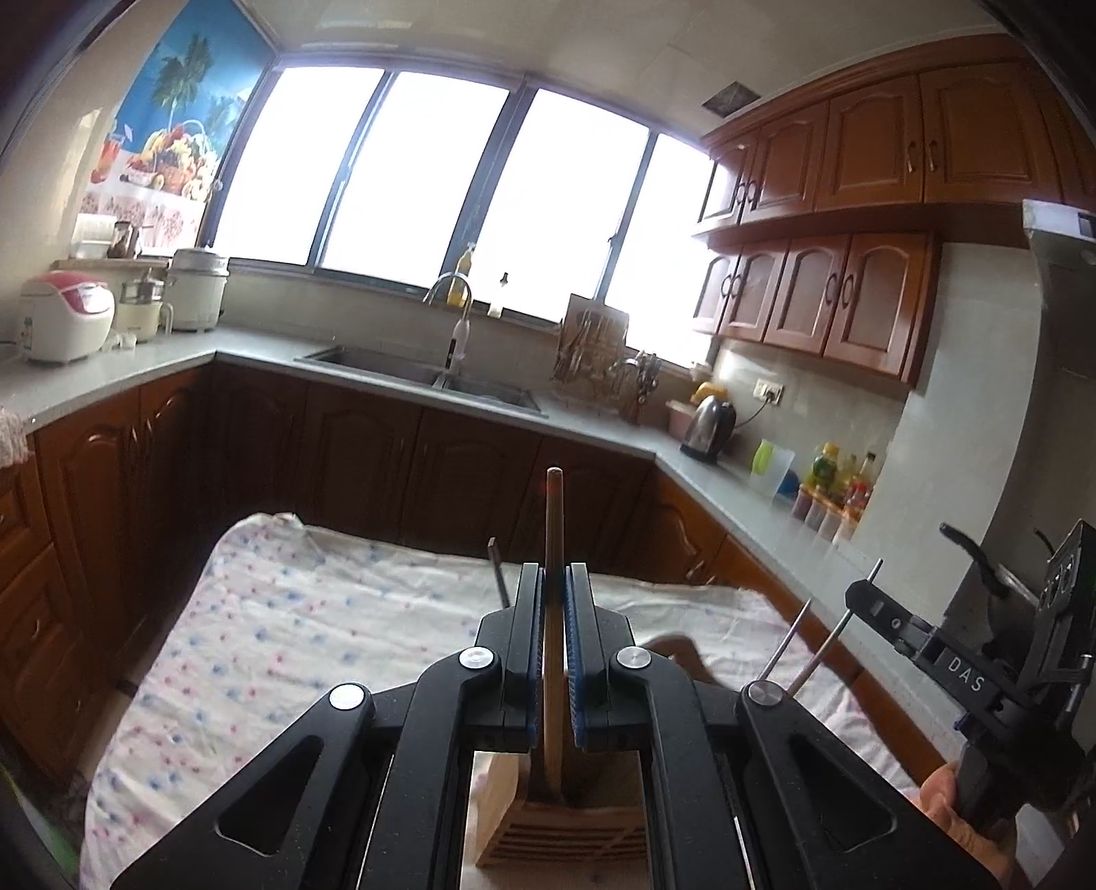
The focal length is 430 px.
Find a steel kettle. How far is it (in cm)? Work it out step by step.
Position in the image: (710, 430)
Edges: (691, 420), (729, 438)
Apparent span = sqrt((729 - 691)^2 + (438 - 420)^2) = 42 px
True span ≈ 15.8 cm
Distance = focal length * true span / apparent span = 430 * 15.8 / 42 = 161.8 cm
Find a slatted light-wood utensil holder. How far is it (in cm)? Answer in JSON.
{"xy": [531, 792], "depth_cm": 15.3}
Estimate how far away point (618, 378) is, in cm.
166.0
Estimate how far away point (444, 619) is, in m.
0.429
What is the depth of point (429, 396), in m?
1.190
